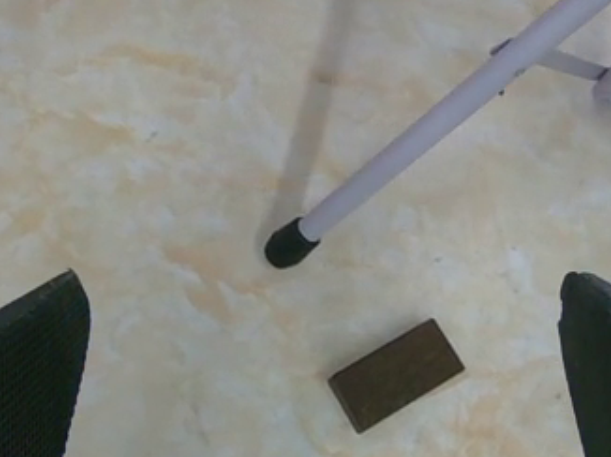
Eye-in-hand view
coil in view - No.
